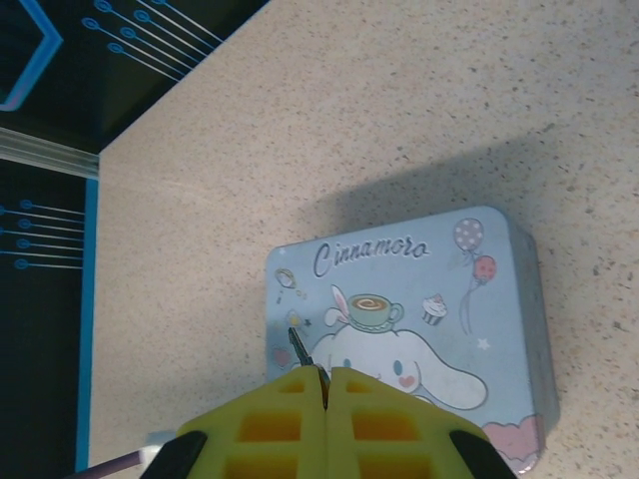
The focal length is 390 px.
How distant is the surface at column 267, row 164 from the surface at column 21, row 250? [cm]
53.3 centimetres
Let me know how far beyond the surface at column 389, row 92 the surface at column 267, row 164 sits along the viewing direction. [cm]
8.9 centimetres
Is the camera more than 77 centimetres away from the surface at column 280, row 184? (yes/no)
No
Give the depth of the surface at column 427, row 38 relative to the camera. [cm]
32.0 centimetres
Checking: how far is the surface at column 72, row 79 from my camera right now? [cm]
57.9 centimetres
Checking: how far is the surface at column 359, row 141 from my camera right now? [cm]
35.0 centimetres
